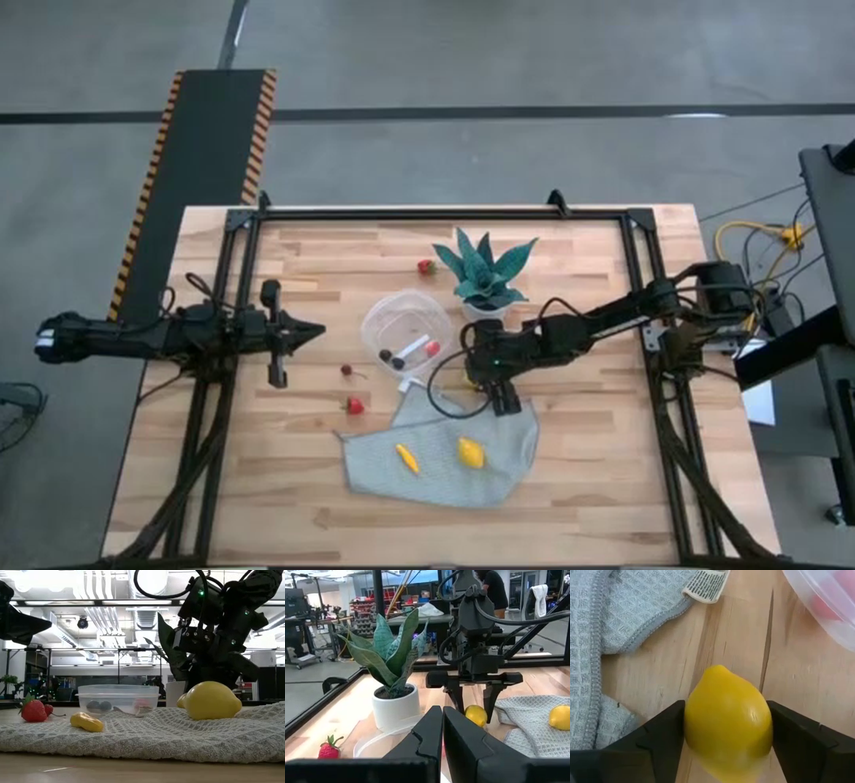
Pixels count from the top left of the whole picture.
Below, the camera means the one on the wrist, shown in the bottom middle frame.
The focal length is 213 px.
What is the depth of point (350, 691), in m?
0.605
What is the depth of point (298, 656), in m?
3.919
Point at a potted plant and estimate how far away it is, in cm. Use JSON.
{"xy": [394, 699], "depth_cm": 39.2}
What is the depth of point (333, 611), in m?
4.278
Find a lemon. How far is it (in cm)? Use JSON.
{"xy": [476, 715], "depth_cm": 36.5}
